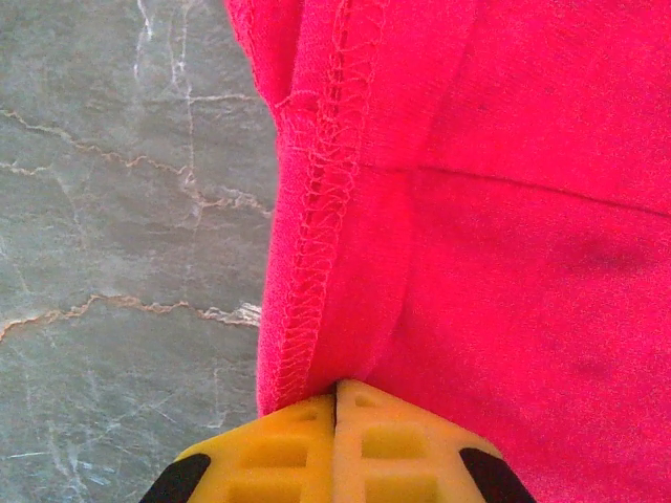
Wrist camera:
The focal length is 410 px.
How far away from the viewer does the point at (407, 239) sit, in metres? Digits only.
0.084
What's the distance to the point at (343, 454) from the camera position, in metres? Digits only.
0.063
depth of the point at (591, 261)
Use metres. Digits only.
0.082
